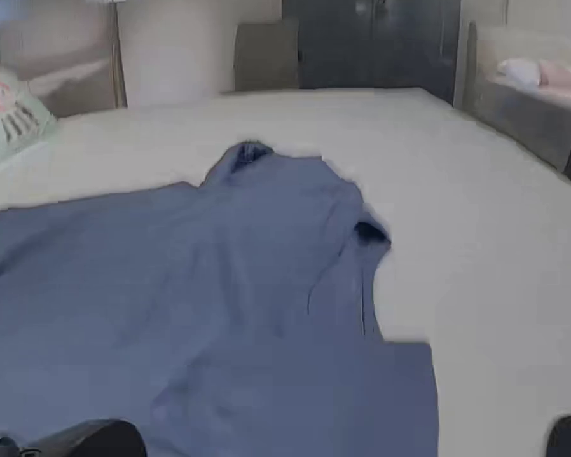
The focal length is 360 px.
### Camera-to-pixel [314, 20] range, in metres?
About 2.54 m from the camera.

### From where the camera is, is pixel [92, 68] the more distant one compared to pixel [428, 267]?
yep

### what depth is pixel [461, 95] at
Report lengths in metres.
That's 2.74 m.

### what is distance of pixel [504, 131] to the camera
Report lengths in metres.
About 2.11 m.

